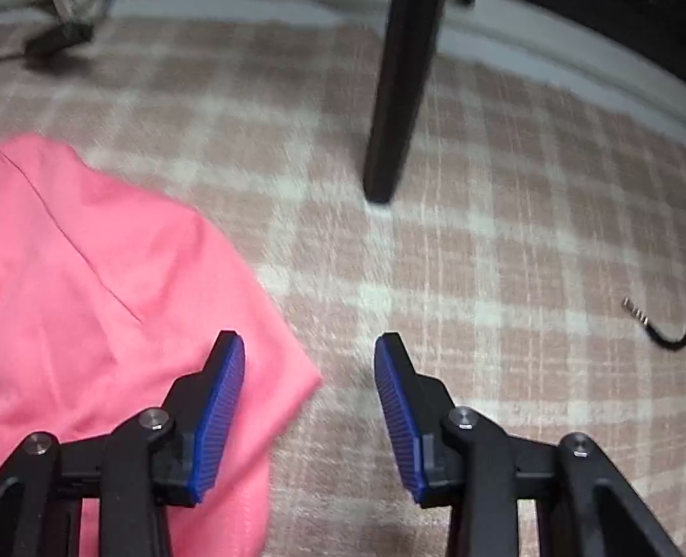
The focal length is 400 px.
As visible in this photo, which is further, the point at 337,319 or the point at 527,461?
the point at 337,319

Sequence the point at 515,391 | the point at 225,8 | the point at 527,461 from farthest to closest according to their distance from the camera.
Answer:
the point at 225,8 > the point at 515,391 > the point at 527,461

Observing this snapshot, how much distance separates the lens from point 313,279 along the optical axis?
135mm

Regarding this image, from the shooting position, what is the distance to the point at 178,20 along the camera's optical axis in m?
0.18

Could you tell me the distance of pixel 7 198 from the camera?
12.1cm

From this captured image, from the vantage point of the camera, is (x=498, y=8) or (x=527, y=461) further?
(x=498, y=8)

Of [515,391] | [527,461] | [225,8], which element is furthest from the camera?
[225,8]

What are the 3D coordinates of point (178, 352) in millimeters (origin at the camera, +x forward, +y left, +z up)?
(116, 50, -24)

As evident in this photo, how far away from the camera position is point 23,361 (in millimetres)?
104

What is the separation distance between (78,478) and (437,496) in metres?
0.07

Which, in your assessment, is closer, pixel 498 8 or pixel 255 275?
pixel 255 275

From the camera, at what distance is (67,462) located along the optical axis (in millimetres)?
64

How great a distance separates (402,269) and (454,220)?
0.102 feet

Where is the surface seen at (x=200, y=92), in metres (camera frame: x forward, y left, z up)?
(0.159, 0.063, 0.083)

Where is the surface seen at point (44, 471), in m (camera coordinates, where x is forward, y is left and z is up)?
(0.056, 0.057, -0.040)

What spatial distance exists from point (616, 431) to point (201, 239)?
177mm

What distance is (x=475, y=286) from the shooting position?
0.14 m

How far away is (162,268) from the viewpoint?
0.404 ft

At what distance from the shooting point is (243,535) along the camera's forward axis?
10.1 cm

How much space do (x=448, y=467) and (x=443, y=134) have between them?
139 mm

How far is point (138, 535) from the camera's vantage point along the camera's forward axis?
0.05 metres

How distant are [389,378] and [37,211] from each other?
141mm

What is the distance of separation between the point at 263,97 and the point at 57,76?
0.395 ft
